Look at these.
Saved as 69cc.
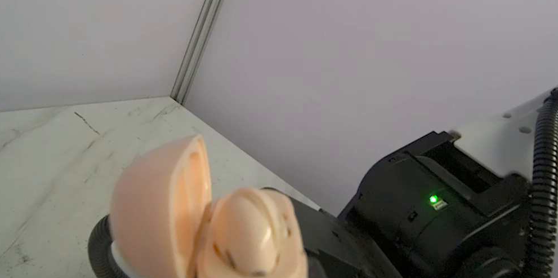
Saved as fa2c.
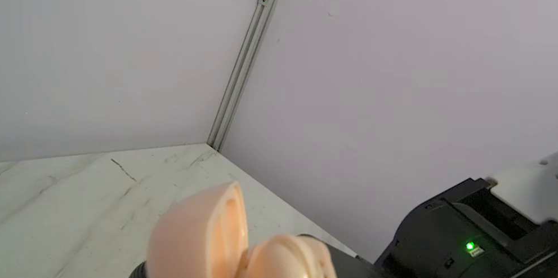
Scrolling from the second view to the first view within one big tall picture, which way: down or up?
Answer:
down
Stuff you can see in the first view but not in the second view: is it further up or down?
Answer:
down
